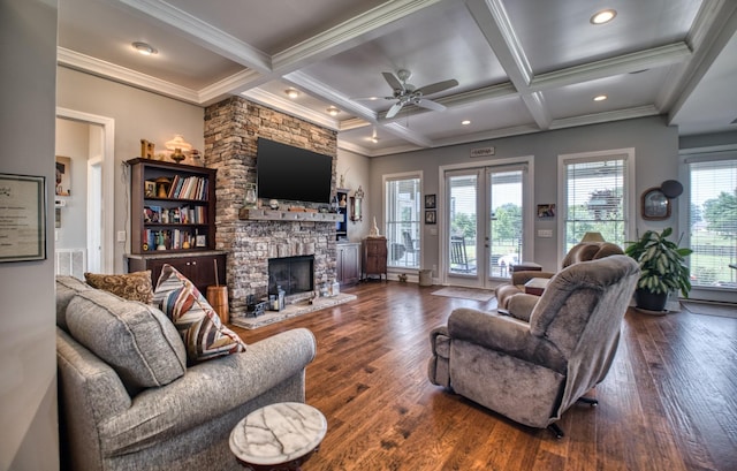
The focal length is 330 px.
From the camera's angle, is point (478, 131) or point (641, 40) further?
point (478, 131)

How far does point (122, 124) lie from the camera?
3865mm

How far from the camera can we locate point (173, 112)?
4320 mm

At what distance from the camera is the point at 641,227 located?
5.11 meters

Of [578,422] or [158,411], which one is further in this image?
[578,422]

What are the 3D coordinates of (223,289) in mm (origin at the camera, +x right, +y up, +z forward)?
(-1824, -683, 4191)

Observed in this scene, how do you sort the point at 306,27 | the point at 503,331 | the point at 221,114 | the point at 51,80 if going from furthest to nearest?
the point at 221,114 > the point at 306,27 > the point at 503,331 > the point at 51,80

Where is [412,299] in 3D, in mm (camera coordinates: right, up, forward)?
(742, -1080, 5562)

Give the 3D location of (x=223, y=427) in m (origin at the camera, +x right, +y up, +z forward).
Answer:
(-0.62, -0.82, 1.42)

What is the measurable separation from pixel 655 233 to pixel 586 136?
1.82 m

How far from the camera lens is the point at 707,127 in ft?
16.3

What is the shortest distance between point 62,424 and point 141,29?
3.19 m

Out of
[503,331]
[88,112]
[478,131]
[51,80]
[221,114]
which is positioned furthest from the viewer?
[478,131]

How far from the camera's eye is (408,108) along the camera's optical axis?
5.09 metres

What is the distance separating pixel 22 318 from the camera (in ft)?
4.12

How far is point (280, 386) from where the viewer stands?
67.2 inches

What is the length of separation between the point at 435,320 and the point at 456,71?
3.08 meters

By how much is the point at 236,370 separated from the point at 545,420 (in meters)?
1.73

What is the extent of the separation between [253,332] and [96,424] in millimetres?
2833

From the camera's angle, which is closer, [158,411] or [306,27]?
[158,411]

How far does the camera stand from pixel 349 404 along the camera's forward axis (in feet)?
7.49

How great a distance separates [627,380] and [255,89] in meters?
4.98

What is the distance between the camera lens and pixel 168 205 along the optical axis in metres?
4.30
